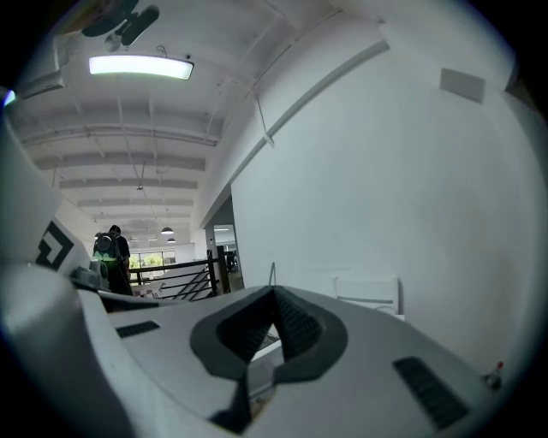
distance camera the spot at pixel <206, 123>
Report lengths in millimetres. Roughly 1980 mm.
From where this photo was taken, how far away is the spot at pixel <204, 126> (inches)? The spot at pixel <204, 126> sits about 77.3 in away.
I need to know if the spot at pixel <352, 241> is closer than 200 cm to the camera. yes
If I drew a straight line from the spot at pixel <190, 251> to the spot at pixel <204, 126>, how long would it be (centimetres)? Best guess: 531.1 cm.
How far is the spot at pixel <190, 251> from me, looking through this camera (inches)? Roughly 207.4 in.
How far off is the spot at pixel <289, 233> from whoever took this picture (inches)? Its depth is about 38.8 in.
